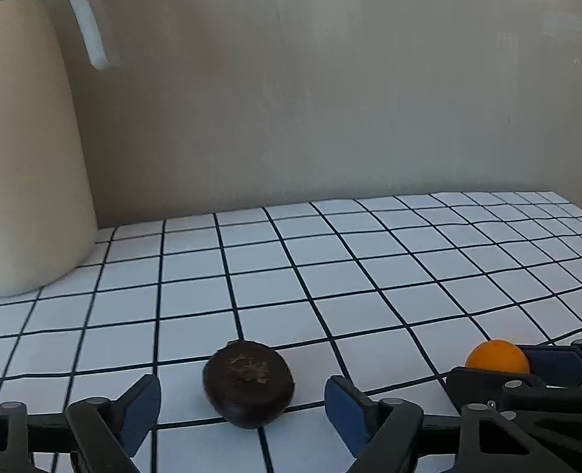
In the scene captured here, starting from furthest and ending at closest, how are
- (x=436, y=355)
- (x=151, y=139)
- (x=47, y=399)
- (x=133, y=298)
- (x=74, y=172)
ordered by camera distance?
(x=151, y=139)
(x=74, y=172)
(x=133, y=298)
(x=436, y=355)
(x=47, y=399)

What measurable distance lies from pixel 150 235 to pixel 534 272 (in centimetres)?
32.3

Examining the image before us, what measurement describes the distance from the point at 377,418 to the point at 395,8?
37.6cm

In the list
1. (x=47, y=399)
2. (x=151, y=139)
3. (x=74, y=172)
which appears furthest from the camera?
(x=151, y=139)

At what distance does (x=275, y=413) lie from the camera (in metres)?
0.147

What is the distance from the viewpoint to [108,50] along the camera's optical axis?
0.710 feet

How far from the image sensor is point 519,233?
33.7cm

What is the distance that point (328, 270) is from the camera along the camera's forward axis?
26.8 centimetres

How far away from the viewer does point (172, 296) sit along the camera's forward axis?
23.8cm

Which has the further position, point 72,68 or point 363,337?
point 72,68

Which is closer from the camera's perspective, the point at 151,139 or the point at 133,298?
the point at 133,298

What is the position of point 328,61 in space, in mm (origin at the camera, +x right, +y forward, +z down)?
(39, 341, -167)

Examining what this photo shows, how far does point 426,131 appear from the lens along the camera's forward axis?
395 mm

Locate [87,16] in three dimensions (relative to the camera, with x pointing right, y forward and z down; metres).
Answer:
(-0.124, 0.197, -0.149)

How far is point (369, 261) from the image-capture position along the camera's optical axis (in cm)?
28.0

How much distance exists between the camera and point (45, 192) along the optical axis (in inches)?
9.04

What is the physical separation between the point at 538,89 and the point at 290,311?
0.448 metres

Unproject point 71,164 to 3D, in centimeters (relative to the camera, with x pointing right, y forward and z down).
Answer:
(-15.9, 25.0, -5.8)

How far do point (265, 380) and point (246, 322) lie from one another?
0.070 metres

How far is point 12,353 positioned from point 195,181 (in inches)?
8.88

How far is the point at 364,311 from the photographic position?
22.8cm

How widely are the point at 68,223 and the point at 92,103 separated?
119 millimetres

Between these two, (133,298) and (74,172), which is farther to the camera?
(74,172)
